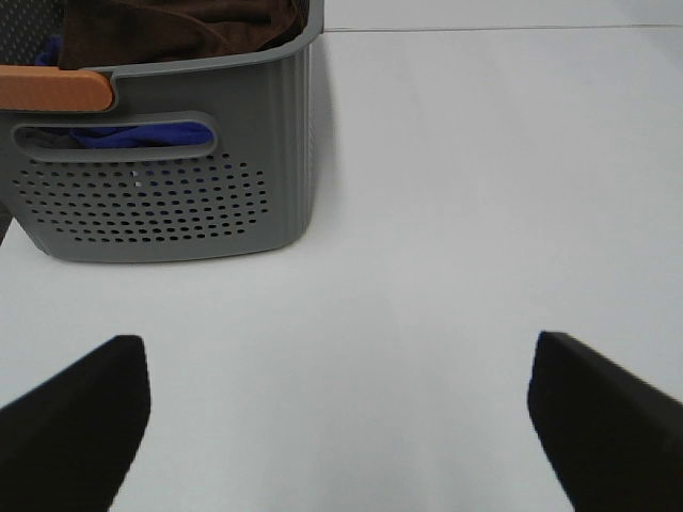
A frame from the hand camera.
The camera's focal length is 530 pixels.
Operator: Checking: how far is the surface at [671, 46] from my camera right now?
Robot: The depth is 0.686 m.
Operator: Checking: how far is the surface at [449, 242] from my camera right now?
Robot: The depth is 0.465 m.
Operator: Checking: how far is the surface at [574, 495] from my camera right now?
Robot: The depth is 0.103 m.
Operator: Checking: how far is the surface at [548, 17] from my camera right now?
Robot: The depth is 0.729 m.
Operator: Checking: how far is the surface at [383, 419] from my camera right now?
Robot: The depth is 0.362 m.
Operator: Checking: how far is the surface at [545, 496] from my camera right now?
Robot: The depth is 0.332 m.
